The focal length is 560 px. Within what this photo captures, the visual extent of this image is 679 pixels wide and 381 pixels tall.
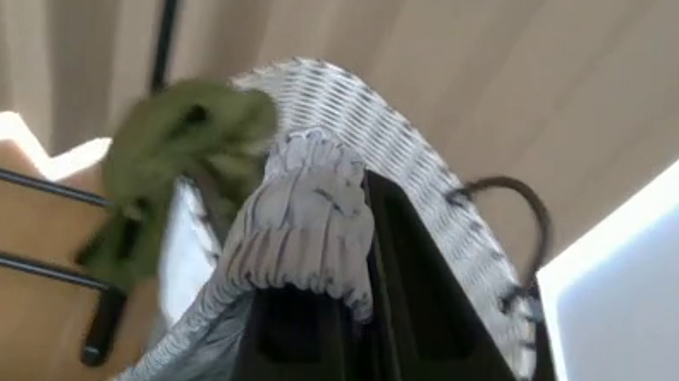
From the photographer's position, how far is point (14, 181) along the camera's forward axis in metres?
0.878

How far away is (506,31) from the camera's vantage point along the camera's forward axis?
0.848m

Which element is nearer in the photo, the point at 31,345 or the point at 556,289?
the point at 31,345

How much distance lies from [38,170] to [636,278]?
1.028m

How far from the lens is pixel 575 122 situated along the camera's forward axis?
92.1 centimetres

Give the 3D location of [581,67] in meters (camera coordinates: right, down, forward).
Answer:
(0.358, -0.182, 0.857)

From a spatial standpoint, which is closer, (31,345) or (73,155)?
(31,345)

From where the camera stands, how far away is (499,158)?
1000 millimetres

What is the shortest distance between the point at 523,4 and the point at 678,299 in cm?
50.5

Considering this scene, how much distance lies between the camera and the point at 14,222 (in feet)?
2.763

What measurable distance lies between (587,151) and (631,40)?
0.656ft

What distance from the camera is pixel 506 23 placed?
0.841 meters

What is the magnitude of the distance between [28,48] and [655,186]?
1.043 metres

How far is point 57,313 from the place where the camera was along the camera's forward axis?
788 mm

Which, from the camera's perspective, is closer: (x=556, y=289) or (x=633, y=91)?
(x=633, y=91)

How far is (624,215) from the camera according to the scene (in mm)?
993

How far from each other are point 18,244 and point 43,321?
136 mm

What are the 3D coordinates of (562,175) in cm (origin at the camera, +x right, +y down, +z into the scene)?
(38.4, -2.4, 99.0)

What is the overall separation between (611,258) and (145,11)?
2.920ft

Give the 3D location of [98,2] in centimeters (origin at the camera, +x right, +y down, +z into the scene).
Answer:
(-36.3, -28.4, 82.6)

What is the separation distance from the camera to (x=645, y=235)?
959 millimetres
